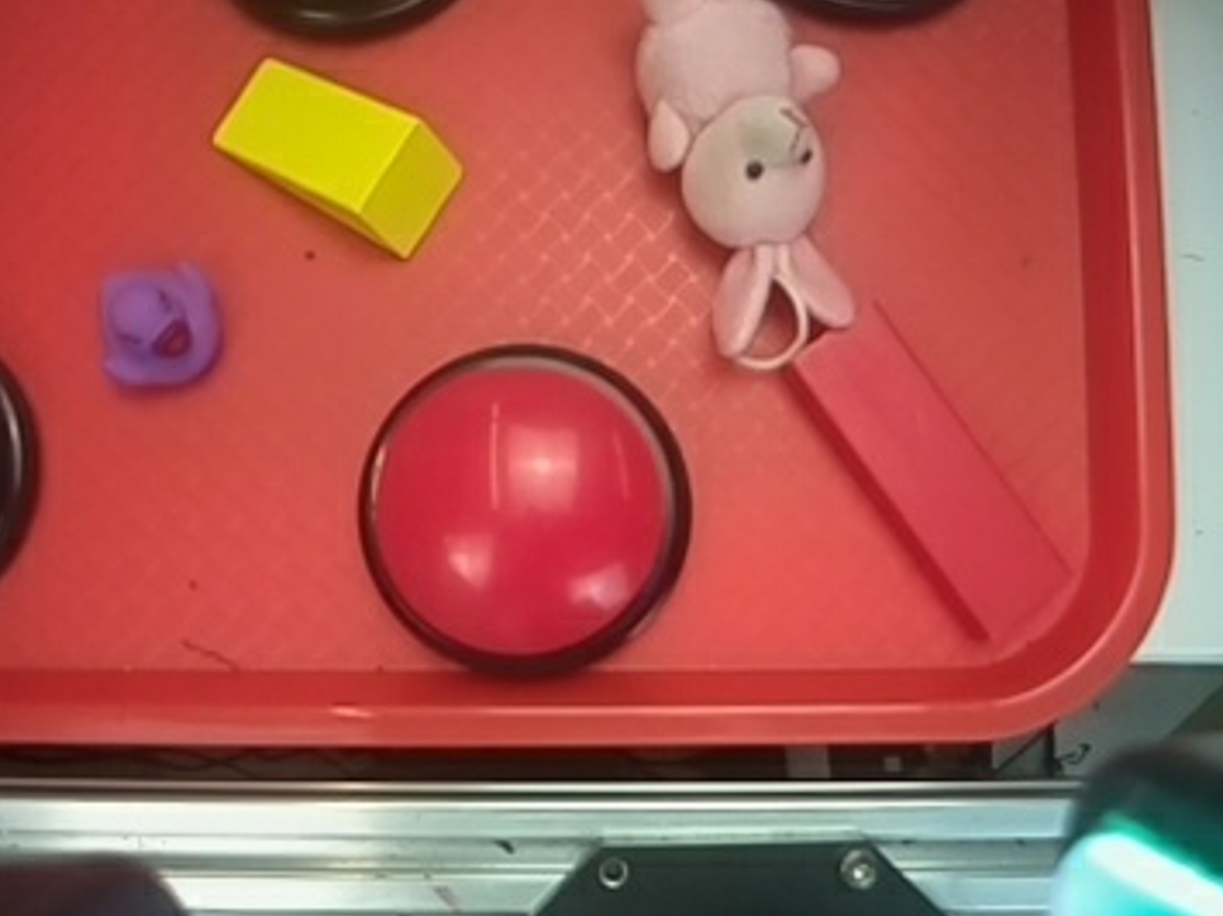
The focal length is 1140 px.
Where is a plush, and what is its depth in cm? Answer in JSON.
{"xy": [721, 70], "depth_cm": 27.7}
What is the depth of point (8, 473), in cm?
28.6
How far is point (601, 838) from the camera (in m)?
0.28
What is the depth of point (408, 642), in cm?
29.5
